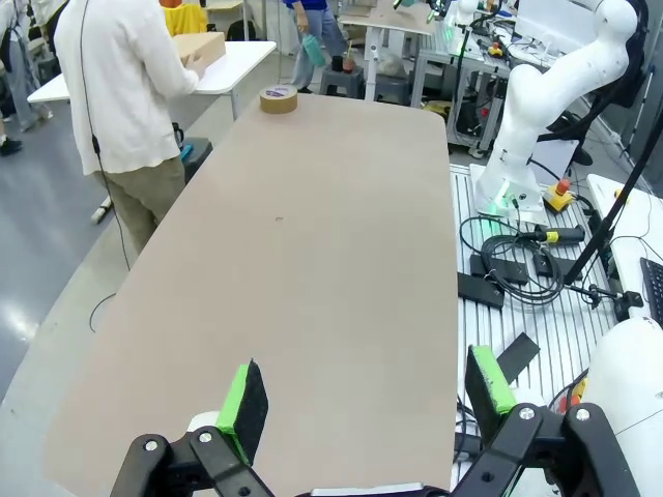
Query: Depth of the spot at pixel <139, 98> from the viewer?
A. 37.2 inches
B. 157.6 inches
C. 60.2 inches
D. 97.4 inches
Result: A. 37.2 inches
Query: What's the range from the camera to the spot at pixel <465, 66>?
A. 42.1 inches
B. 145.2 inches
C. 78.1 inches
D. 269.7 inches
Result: C. 78.1 inches
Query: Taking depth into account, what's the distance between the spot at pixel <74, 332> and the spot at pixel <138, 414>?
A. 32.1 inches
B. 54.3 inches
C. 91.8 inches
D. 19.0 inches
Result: B. 54.3 inches
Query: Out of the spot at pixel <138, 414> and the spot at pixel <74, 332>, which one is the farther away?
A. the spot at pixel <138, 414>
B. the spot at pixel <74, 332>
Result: B. the spot at pixel <74, 332>
